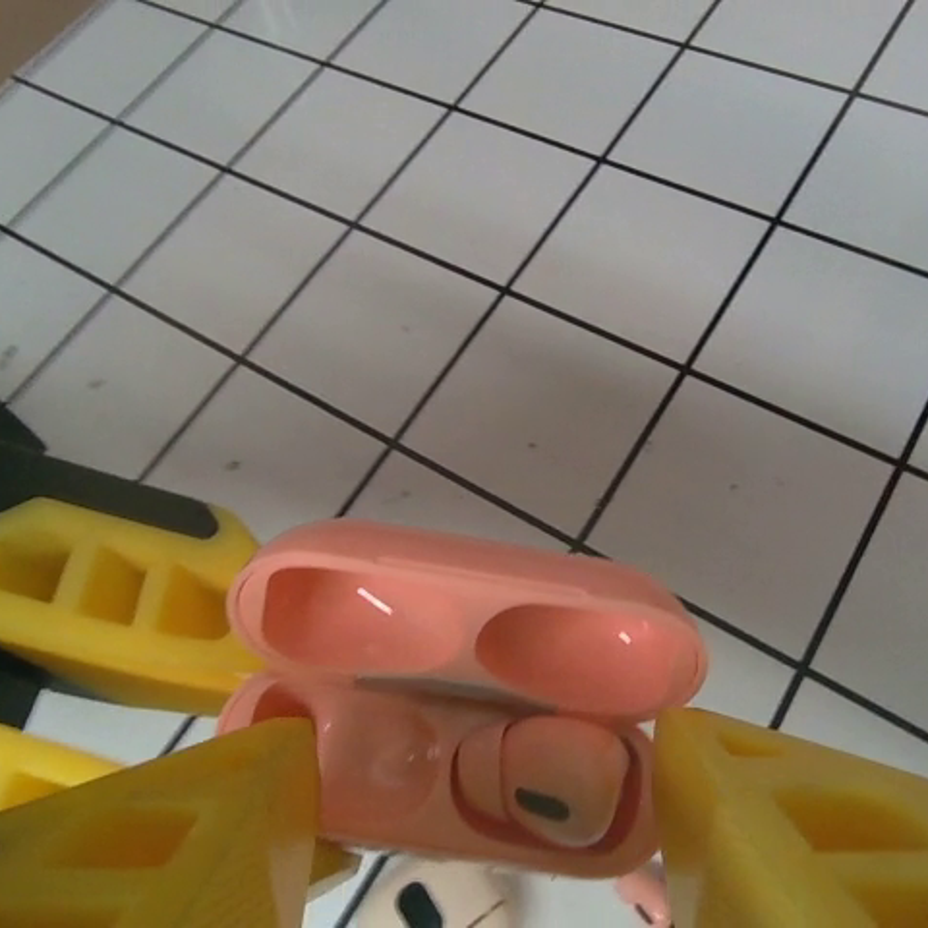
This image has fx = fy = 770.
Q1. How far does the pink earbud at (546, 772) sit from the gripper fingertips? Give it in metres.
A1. 0.009 metres.

